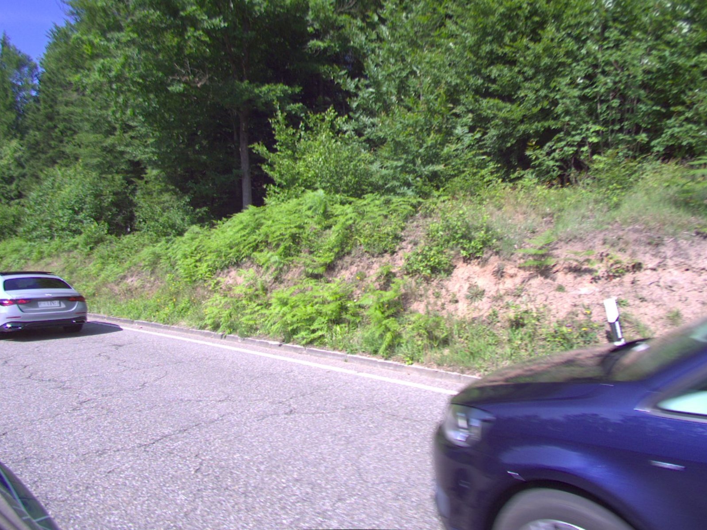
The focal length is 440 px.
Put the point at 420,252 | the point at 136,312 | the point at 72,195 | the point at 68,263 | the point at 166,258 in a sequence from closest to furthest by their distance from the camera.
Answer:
the point at 420,252
the point at 136,312
the point at 166,258
the point at 68,263
the point at 72,195

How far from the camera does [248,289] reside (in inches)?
413

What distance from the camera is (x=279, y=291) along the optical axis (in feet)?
33.0

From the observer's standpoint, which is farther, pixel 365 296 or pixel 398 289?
pixel 365 296

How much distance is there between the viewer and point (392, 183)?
10.8 meters

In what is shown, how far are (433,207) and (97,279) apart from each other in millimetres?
16708

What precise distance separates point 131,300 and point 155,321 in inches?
141

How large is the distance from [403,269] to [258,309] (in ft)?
12.5

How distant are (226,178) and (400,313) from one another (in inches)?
631

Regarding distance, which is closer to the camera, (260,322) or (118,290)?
(260,322)

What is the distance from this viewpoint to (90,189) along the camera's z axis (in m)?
25.5

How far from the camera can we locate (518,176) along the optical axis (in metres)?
10.6

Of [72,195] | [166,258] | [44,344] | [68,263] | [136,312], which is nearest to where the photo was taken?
[44,344]

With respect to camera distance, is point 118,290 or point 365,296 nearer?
point 365,296

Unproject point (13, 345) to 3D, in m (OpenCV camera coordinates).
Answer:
(-6.52, 1.50, 8.46)

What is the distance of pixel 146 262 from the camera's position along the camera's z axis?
16.0 m

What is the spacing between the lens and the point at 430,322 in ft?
23.0

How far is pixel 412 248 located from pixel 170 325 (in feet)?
21.4

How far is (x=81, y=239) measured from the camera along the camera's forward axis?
1073 inches

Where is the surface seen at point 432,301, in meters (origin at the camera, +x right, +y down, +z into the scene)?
(1.32, 0.60, 7.37)

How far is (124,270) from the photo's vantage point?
16508 mm

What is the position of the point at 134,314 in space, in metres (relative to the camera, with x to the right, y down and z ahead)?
(-6.51, 1.42, 13.09)

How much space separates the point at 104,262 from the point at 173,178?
5002mm
